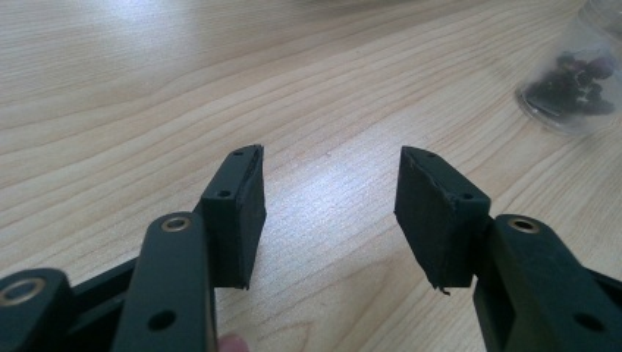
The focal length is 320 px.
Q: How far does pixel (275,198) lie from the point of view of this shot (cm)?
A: It's 13.1 cm away.
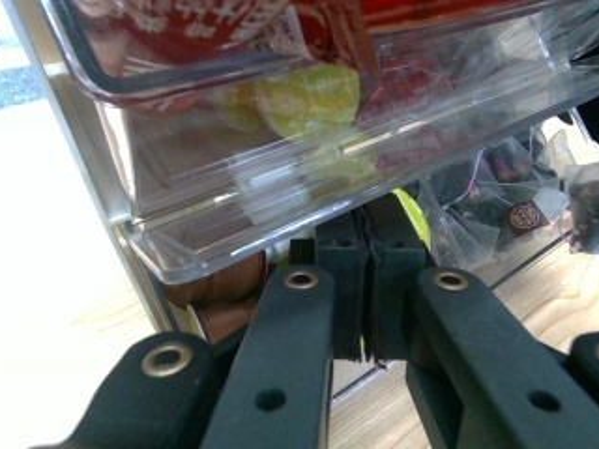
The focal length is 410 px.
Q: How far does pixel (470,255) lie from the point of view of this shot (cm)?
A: It's 21.2 cm away.
